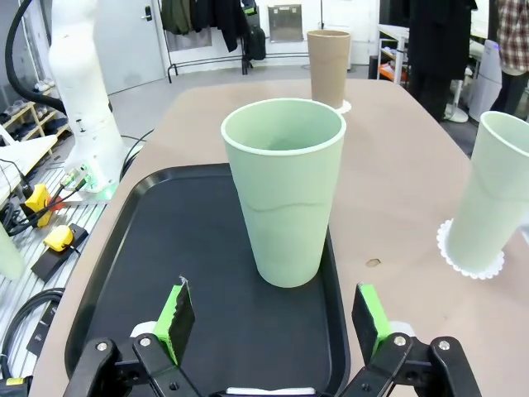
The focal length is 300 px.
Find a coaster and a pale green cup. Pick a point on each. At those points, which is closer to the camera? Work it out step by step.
Coaster: pixel (493, 266), depth: about 27.3 cm
Pale green cup: pixel (285, 186), depth: about 18.7 cm
Depths: 18.7 < 27.3
Closer to the camera: pale green cup
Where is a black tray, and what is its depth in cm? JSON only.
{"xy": [191, 249], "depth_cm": 33.1}
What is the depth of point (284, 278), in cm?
27.1
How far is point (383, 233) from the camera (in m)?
0.330
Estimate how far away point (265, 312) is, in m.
0.266
